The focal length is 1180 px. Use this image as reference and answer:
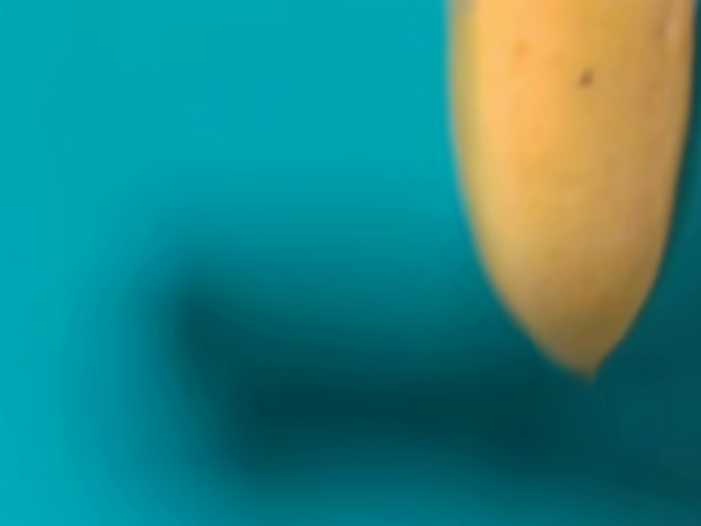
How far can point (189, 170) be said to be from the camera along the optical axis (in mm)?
184

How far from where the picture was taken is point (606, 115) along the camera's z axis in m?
0.153

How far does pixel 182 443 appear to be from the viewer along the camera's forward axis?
0.203 meters

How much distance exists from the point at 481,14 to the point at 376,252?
51 millimetres

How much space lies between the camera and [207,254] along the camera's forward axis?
19.0 cm

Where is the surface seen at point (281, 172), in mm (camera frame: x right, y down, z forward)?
(-11, -14, 185)

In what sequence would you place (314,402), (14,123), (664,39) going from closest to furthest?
(664,39) < (14,123) < (314,402)

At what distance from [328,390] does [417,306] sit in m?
0.021

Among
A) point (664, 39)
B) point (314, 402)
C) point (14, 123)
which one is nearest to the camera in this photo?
point (664, 39)

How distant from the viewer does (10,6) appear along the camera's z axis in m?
0.173

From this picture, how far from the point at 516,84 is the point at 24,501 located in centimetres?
11.4

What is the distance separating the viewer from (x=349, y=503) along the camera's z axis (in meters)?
0.210

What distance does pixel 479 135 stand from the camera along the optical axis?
0.161 m

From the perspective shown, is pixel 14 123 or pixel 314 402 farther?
pixel 314 402

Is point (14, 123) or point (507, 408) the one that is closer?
point (14, 123)

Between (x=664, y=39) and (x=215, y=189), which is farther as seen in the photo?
(x=215, y=189)

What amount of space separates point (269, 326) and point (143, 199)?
30 millimetres

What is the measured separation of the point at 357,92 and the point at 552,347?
4.8cm

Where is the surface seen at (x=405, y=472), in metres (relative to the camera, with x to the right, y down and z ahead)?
(0.009, 0.036, 0.208)

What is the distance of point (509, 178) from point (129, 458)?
8.7 centimetres

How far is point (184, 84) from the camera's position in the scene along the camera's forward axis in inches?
7.05

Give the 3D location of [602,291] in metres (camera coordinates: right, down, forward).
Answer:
(0.035, 0.004, 0.168)

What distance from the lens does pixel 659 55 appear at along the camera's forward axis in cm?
15.3
